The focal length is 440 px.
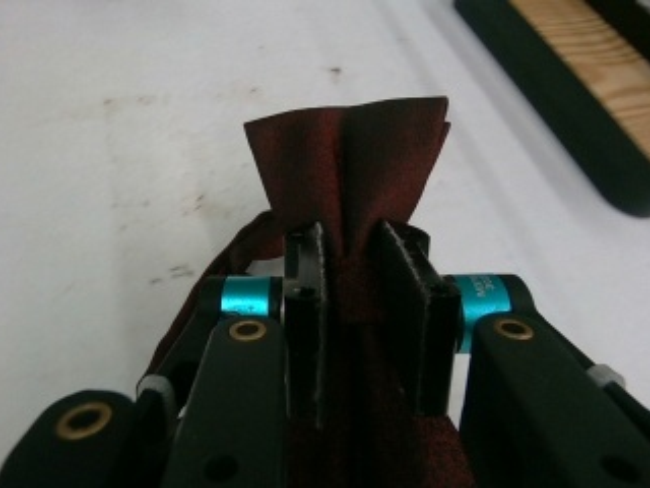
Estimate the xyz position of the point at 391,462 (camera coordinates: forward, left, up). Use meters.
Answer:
(0.089, -0.013, -0.044)

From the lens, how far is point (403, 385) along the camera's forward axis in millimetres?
91

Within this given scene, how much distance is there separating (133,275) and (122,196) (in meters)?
0.037

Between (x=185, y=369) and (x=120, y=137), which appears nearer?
(x=185, y=369)

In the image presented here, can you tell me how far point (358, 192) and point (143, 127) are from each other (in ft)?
0.422

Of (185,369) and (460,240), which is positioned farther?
(460,240)

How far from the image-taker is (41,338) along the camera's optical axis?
5.54 inches

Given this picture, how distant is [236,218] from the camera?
0.180 meters

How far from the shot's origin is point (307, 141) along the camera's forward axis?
0.377ft

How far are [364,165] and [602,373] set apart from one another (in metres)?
0.070

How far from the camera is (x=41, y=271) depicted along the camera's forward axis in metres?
0.153

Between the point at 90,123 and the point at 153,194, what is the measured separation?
0.051 meters

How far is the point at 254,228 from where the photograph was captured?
0.565ft

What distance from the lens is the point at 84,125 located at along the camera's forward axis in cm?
19.2

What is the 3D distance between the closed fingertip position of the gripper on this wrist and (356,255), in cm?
0.8

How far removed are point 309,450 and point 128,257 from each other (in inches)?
4.11

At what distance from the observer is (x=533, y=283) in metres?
0.190

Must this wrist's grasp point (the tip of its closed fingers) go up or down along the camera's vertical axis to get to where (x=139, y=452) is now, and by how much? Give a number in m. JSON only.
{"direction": "down", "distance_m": 0.020}

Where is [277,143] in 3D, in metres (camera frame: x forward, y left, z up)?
(0.119, 0.013, 0.027)

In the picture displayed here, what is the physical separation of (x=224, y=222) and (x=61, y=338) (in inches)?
2.80

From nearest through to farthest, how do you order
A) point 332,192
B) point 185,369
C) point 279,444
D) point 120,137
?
1. point 279,444
2. point 185,369
3. point 332,192
4. point 120,137

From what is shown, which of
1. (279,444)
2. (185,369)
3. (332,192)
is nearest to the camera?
(279,444)

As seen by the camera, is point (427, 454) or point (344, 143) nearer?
point (427, 454)

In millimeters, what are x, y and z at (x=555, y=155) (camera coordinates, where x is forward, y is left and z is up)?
(239, -123, 47)

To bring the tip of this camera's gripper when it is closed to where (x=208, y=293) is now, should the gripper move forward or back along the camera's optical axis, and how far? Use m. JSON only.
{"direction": "back", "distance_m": 0.029}

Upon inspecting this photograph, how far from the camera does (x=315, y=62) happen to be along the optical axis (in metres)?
0.247

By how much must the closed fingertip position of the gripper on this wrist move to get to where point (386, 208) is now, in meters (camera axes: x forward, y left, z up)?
(0.006, -0.012, 0.016)
